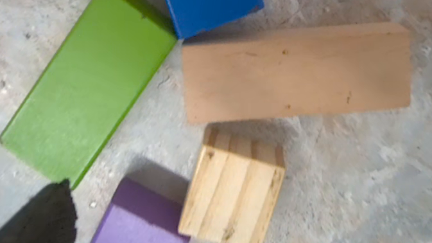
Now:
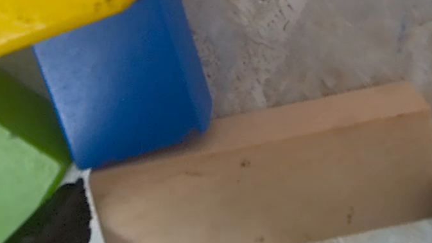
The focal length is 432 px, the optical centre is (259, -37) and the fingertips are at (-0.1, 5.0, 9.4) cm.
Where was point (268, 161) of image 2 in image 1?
[300, 52]
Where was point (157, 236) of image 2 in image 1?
[222, 94]
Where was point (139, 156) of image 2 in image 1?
[215, 36]
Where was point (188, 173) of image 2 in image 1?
[247, 53]
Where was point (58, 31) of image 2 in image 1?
out of view
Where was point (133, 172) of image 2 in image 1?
[210, 48]
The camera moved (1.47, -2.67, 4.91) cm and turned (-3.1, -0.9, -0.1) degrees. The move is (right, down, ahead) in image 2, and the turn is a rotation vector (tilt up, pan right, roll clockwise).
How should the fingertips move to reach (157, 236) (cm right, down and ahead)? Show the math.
Match in image 1: (222, 94)
Lens distortion: small
Without the rotation = (222, 94) rotated by (3.1, 0.9, 0.1) degrees = (229, 69)
Parallax in y = 69 - 236 = -167 px
Pixels from centre = 69 - (-37) = 106 px
Depth = (focal length · move down - pixels from centre · move ahead) / parallax = (432 · (-2.67) - 106 · 4.91) / (-167) = (-1153.44 - 520.46) / (-167) = -1673.9 / (-167) = 10.0 cm
Right of the camera ≈ -2.3 cm
Down from the camera ≈ 5.9 cm
From the fingertips = (right, down, depth) - fingertips = (-2.3, 5.9, 10.0) - (-0.1, 5.0, 9.4) = (-2.2, 0.9, 0.6) cm
If I closed now, would that point be between the fingertips? maybe
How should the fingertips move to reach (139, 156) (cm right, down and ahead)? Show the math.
Match in image 1: (215, 36)
Lens distortion: small
Without the rotation = (215, 36) rotated by (3.1, 0.9, 0.1) degrees = (222, 12)
Parallax in y = 12 - 156 = -144 px
Pixels from centre = 12 - (-37) = 49 px
Depth = (focal length · move down - pixels from centre · move ahead) / parallax = (432 · (-2.67) - 49 · 4.91) / (-144) = (-1153.44 - 240.59) / (-144) = -1394.03 / (-144) = 9.7 cm
Right of the camera ≈ -2.7 cm
Down from the camera ≈ 4.0 cm
From the fingertips = (right, down, depth) - fingertips = (-2.7, 4.0, 9.7) - (-0.1, 5.0, 9.4) = (-2.6, -1.0, 0.3) cm
If I closed now, would that point be between the fingertips? maybe
